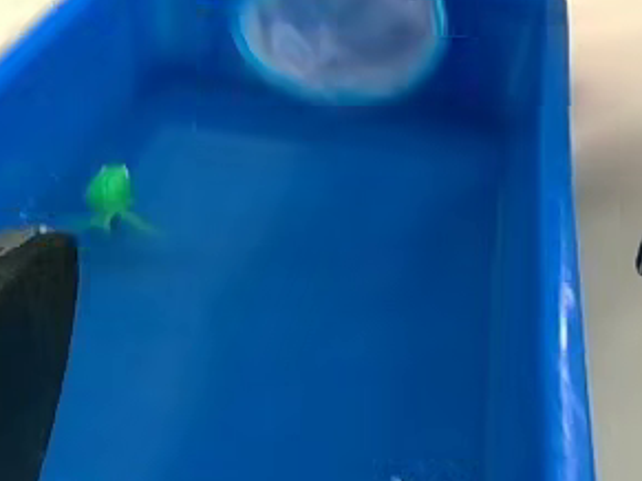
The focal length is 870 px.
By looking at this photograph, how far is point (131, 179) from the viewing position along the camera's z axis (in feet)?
1.079

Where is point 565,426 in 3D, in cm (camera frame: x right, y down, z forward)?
(4.8, 3.7, 17.2)

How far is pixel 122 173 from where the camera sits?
308mm

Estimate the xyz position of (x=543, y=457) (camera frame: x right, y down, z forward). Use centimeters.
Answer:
(4.4, 4.3, 17.1)

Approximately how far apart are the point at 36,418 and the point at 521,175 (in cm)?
22.8

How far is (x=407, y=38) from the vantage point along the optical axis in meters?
0.291

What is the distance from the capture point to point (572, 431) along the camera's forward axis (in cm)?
17.1

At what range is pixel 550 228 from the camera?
0.750 ft

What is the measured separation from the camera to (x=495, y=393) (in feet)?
0.811

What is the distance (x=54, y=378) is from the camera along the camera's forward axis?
0.097m

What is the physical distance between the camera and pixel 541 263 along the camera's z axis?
220 millimetres

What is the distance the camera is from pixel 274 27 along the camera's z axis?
30.0 centimetres

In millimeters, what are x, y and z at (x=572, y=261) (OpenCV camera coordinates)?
(63, 5, 217)
